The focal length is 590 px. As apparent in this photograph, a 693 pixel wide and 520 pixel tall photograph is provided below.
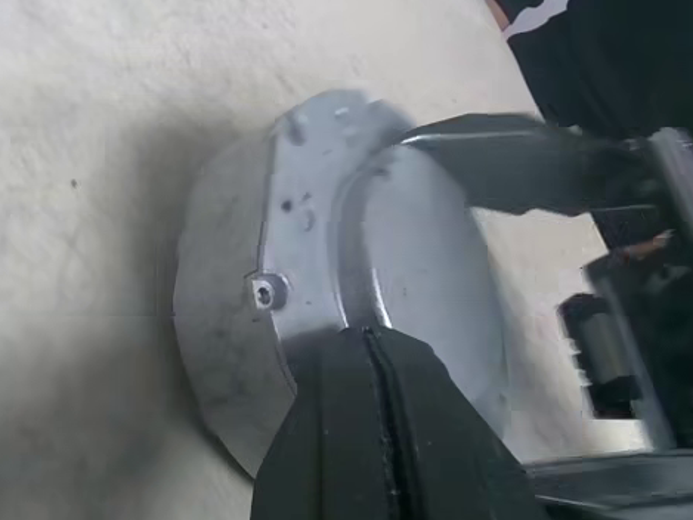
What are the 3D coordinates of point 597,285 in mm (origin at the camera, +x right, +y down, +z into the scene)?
(73, 8, 176)

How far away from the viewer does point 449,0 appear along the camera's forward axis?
56.7 centimetres

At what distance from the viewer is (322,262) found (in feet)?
0.345

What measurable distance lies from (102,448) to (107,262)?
36mm

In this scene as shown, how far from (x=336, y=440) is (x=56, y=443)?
51 mm

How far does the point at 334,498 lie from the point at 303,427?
0.011 meters

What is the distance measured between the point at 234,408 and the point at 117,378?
2.2cm

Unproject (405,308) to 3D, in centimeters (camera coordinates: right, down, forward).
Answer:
(1.2, 1.0, 12.0)

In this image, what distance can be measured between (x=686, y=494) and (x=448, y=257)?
6.8 cm

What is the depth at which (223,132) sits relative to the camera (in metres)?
0.161

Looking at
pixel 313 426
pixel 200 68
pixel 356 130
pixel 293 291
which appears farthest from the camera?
pixel 200 68

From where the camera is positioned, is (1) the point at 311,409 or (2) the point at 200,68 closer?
(1) the point at 311,409

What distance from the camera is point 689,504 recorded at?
10.4cm

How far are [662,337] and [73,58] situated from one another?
16.0 cm

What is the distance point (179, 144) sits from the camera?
144 mm

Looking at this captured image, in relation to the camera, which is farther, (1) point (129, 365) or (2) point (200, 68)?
(2) point (200, 68)

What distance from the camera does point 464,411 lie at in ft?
0.233

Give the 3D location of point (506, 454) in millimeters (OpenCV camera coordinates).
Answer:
(18, 22, 66)

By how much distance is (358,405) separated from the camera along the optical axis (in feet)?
0.232

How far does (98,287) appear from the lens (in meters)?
0.106

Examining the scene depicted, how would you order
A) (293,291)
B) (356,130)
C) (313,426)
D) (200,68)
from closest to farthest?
(313,426) < (293,291) < (356,130) < (200,68)

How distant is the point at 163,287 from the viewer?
0.398ft

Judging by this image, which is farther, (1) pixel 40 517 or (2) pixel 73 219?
(2) pixel 73 219
